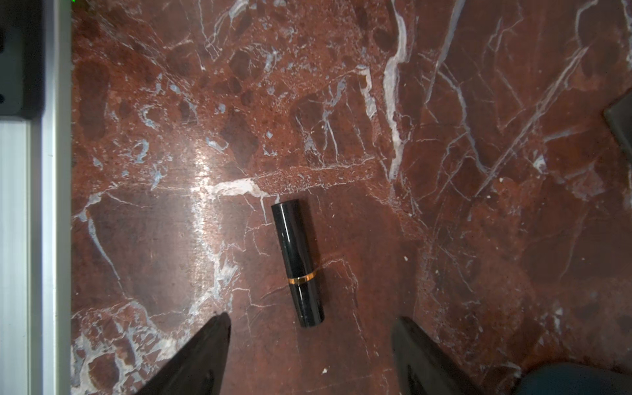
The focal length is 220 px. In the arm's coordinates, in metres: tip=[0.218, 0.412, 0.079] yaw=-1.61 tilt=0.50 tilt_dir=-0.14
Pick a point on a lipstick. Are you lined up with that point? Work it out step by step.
Lipstick: at (297, 264)
Where the gripper would land: (306, 286)
Error right in the picture ~ -0.007 m
Error up in the picture ~ 0.014 m
Picture right, in the arm's axes = (cos(yaw), sin(yaw)) = (cos(-1.61), sin(-1.61)) = (-0.039, -0.999)
Picture up, in the arm's axes = (-sin(yaw), cos(yaw)) = (0.999, -0.039)
Move = error right * picture right + error up * picture up = -0.007 * (-0.039, -0.999) + 0.014 * (0.999, -0.039) = (0.014, 0.006) m
New position = tip + move = (0.218, 0.412) + (0.014, 0.006) = (0.232, 0.418) m
Distance to move = sqrt(0.014**2 + 0.006**2) = 0.015 m
Lined up (within 0.02 m)? 0.015 < 0.02, so yes
